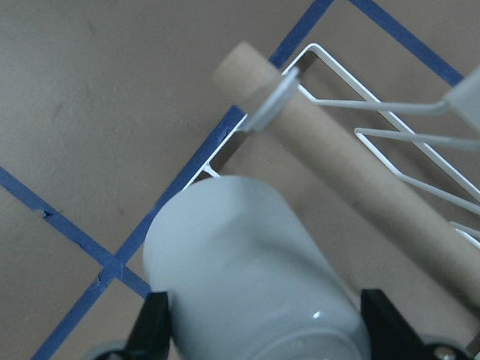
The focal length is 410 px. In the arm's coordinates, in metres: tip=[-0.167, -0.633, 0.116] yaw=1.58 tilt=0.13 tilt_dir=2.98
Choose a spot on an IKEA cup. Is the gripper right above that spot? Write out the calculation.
IKEA cup: at (249, 275)
Spot straight below the gripper: (263, 308)
Offset right in the image ~ -0.006 m
Offset up in the image ~ 0.020 m
Image right, in the arm's axes = (cos(yaw), sin(yaw)) = (cos(1.58), sin(1.58)) = (-0.009, 1.000)
Image up, in the arm's axes = (-sin(yaw), cos(yaw)) = (-1.000, -0.009)
Move = offset right * image right + offset up * image up = -0.006 * (-0.009, 1.000) + 0.020 * (-1.000, -0.009) = (-0.020, -0.006) m
Target = tip + move = (-0.167, -0.633) + (-0.020, -0.006) = (-0.187, -0.639) m
Length of the move = sqrt((-0.020)**2 + (-0.006)**2) = 0.021 m
Lined up (within 0.02 m)? 0.021 >= 0.02, so no
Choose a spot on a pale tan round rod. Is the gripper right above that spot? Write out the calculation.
Pale tan round rod: at (365, 176)
Spot straight below the gripper: (263, 308)
Offset right in the image ~ 0.020 m
Offset up in the image ~ 0.052 m
Image right, in the arm's axes = (cos(yaw), sin(yaw)) = (cos(1.58), sin(1.58)) = (-0.009, 1.000)
Image up, in the arm's axes = (-sin(yaw), cos(yaw)) = (-1.000, -0.009)
Move = offset right * image right + offset up * image up = 0.020 * (-0.009, 1.000) + 0.052 * (-1.000, -0.009) = (-0.052, 0.020) m
Target = tip + move = (-0.167, -0.633) + (-0.052, 0.020) = (-0.219, -0.613) m
Length of the move = sqrt((-0.052)**2 + 0.020**2) = 0.056 m
Lined up (within 0.02 m)? 0.056 >= 0.02, so no
